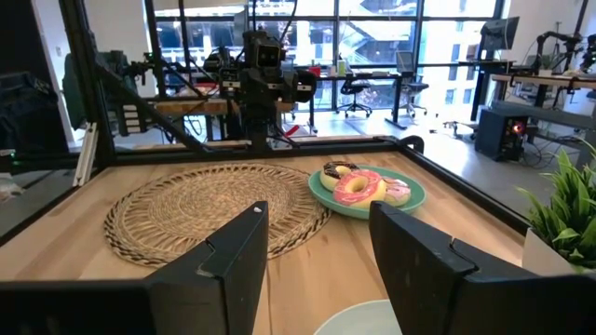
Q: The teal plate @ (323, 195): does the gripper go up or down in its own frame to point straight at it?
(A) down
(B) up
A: A
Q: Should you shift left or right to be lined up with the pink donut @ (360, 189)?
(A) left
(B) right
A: B
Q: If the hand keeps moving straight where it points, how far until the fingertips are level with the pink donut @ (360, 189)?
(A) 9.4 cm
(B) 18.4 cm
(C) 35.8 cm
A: C
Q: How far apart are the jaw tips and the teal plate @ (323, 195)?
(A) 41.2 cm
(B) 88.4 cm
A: A
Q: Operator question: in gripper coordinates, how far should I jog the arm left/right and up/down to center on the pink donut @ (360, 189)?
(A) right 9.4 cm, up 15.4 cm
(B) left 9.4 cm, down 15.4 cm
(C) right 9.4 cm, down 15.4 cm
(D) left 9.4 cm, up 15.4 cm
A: C
